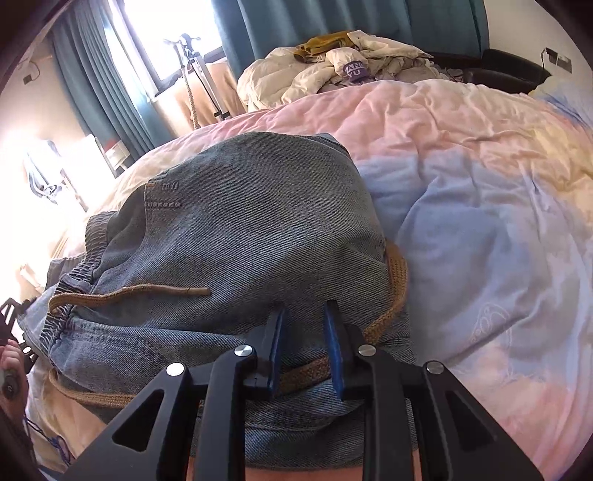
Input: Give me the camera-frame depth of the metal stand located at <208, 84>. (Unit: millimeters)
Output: 849 millimeters
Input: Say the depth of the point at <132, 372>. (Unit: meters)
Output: 0.080 meters
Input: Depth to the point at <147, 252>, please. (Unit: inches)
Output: 5.7 inches
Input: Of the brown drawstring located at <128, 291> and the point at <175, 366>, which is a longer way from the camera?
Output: the brown drawstring located at <128, 291>
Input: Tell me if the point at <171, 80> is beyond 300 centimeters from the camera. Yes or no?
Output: no
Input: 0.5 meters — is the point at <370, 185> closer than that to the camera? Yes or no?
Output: yes
